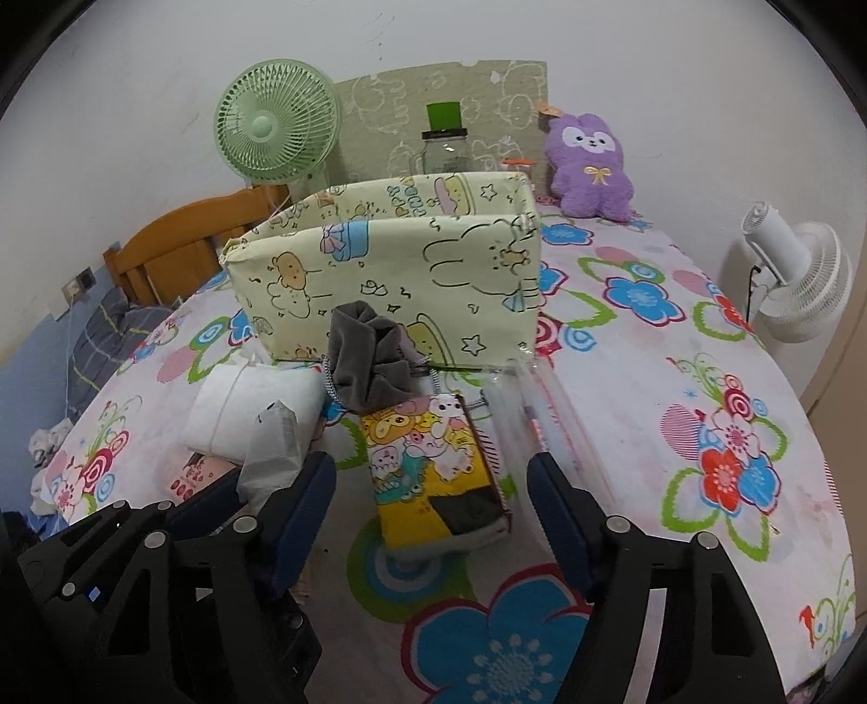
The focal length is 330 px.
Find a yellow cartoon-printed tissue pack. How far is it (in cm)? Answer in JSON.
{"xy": [434, 466], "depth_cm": 13.2}
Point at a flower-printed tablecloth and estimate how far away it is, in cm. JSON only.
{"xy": [705, 379], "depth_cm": 17.1}
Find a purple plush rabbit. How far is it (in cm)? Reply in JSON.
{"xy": [591, 168], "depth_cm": 39.6}
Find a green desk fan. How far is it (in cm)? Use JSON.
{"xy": [277, 125], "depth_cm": 34.0}
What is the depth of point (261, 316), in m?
0.203
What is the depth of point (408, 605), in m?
0.110
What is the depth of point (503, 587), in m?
0.111
